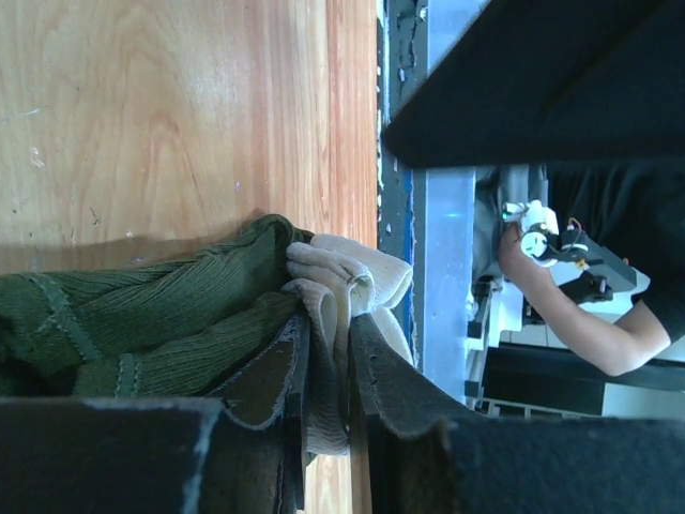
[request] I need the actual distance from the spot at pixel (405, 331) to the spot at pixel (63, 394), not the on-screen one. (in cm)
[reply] roughly 28.4 cm
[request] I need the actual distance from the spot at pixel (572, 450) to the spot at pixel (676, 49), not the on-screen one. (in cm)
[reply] roughly 8.8 cm
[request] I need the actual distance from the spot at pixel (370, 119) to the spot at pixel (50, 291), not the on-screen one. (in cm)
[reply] roughly 19.6 cm
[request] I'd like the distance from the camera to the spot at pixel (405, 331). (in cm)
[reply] roughly 34.2 cm
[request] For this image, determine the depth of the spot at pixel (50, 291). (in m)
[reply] roughly 0.071 m
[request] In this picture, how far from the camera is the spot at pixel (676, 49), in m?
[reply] roughly 0.086 m
